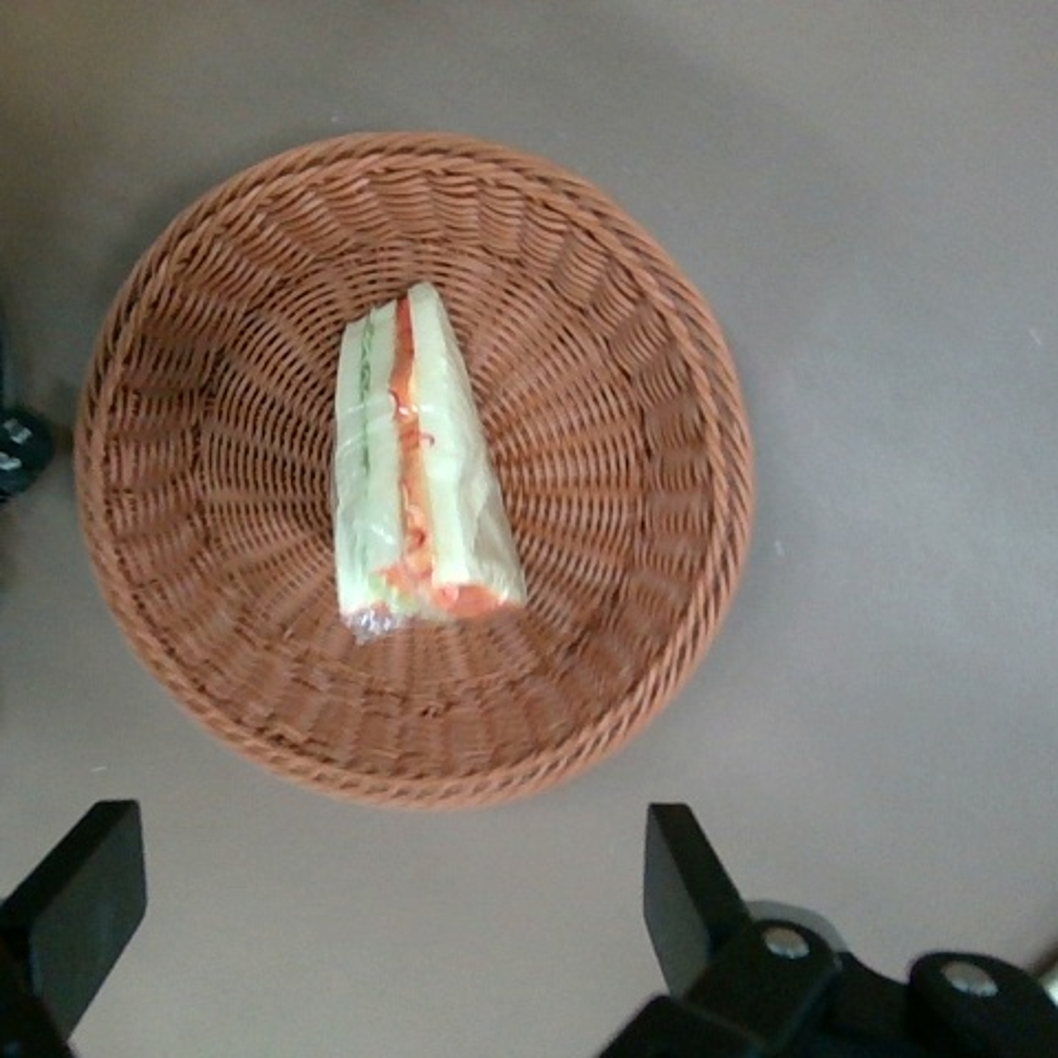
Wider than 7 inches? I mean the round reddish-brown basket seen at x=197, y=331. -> Yes.
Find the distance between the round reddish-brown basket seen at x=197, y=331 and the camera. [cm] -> Roughly 38.7 centimetres.
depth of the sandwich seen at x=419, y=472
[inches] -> Roughly 12.4 inches.
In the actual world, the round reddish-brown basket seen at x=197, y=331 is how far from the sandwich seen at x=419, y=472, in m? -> Roughly 0.145 metres.
